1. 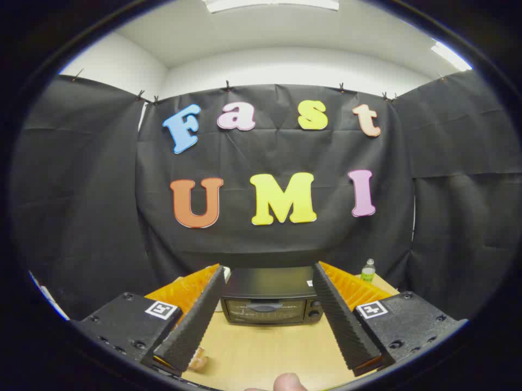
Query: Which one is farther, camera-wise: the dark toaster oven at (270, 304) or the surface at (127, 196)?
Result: the surface at (127, 196)
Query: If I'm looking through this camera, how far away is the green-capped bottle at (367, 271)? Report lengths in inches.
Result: approximately 21.7 inches
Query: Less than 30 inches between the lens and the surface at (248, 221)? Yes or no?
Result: no
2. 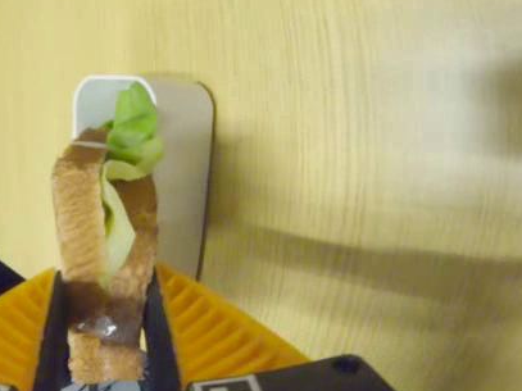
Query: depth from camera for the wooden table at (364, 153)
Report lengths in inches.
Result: approximately 7.3 inches
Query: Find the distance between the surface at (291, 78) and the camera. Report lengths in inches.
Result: approximately 7.7 inches
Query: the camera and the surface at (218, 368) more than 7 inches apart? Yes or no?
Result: no
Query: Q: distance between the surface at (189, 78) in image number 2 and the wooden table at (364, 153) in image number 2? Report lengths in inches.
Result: approximately 4.4 inches
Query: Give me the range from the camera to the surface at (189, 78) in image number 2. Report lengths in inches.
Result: approximately 8.9 inches
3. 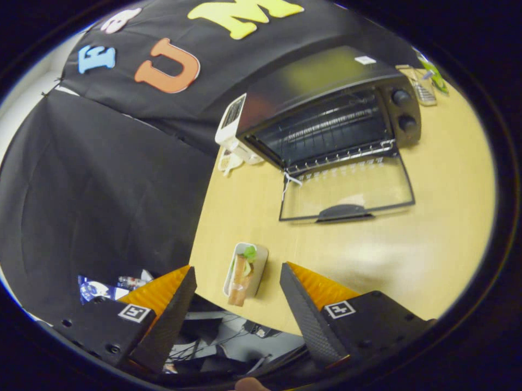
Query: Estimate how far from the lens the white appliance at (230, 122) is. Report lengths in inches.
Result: approximately 17.0 inches
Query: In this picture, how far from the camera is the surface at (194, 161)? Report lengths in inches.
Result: approximately 37.0 inches
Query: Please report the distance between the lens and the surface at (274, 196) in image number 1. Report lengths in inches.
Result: approximately 36.3 inches
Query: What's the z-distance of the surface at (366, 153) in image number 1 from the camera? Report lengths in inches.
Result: approximately 36.3 inches
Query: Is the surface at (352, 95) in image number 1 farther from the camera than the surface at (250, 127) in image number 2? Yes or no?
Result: yes
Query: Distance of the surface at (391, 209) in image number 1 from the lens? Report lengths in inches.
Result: approximately 34.5 inches
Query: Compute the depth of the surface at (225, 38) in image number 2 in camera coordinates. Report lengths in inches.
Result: approximately 8.2 inches
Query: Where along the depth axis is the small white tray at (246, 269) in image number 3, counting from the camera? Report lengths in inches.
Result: approximately 10.2 inches
